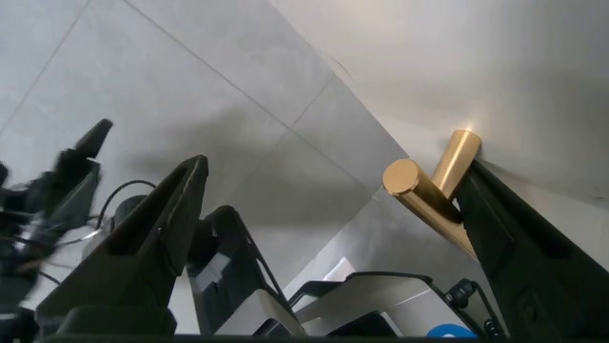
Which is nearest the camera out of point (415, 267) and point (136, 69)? Point (136, 69).
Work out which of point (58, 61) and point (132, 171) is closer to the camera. Point (58, 61).
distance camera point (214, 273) Roughly 495 mm.
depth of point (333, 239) Roughly 972 mm.
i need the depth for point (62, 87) Roughly 495 mm.
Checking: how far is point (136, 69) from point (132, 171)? Roughly 208 mm.
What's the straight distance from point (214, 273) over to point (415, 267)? Roughly 517 mm.
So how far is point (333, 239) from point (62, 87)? Roughly 765 mm.
